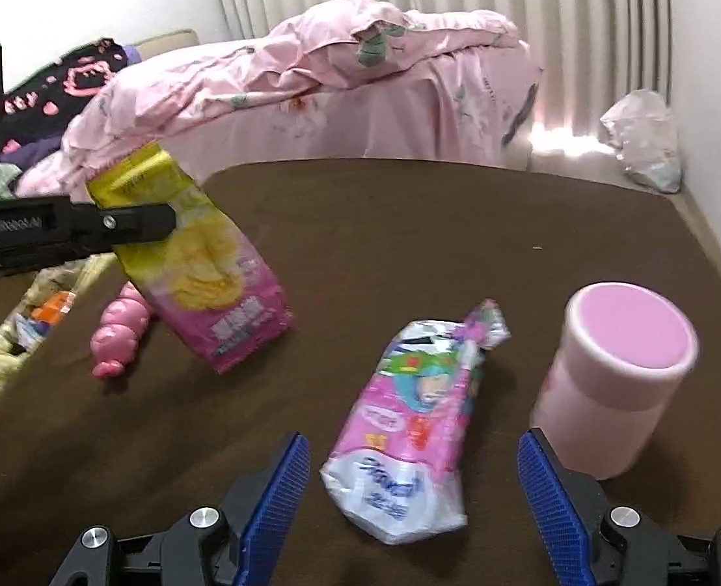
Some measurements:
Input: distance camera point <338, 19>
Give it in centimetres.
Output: That's 43.1 cm.
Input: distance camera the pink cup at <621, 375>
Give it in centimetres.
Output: That's 10.1 cm.
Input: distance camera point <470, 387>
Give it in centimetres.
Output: That's 15.9 cm.
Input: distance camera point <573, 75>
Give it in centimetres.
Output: That's 166.9 cm.
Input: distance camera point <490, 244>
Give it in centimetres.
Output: That's 28.0 cm.
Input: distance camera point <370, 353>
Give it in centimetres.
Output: That's 20.8 cm.
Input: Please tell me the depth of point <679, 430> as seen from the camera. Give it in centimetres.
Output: 13.9 cm or so.
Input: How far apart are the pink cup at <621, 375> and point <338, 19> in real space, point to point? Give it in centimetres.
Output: I'd say 51.4 cm.
